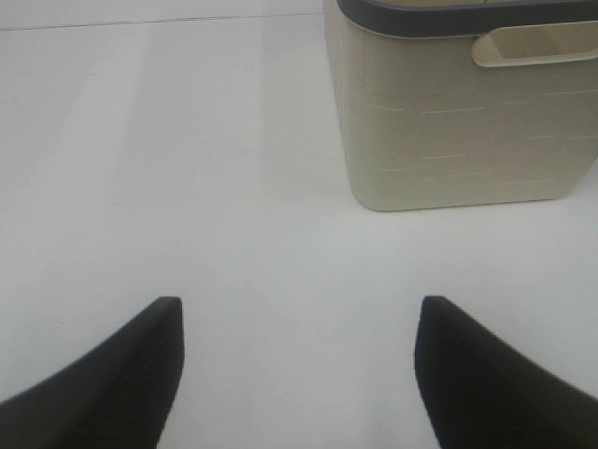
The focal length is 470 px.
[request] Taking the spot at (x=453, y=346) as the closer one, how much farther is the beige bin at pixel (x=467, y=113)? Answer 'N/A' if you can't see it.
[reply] 25.3 cm
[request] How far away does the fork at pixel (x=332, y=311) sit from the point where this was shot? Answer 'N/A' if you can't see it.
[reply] N/A
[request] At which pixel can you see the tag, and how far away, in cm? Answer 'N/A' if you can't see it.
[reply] N/A
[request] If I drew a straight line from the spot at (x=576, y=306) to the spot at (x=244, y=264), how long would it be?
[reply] 28.2 cm
